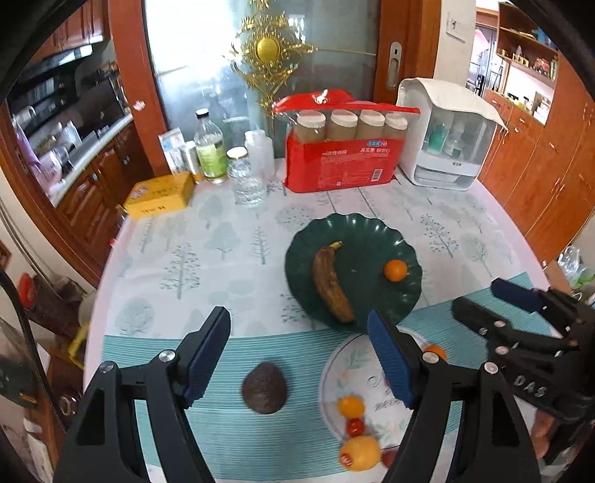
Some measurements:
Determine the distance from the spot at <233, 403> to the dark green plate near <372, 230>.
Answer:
0.392 m
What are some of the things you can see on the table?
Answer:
There are a dark green plate, a patterned white plate, several fruits, bottles, a yellow box and a red package of jars.
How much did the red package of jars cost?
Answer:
I can't tell its price from the photo.
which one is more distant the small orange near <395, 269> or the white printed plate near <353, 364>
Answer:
the small orange
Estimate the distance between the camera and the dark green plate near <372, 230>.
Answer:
0.435 m
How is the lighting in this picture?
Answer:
Bright and fairly even
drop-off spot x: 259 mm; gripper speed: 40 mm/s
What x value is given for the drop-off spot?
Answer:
The drop-off spot's x value is 259 mm.
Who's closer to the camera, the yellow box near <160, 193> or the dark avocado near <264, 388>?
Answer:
the dark avocado
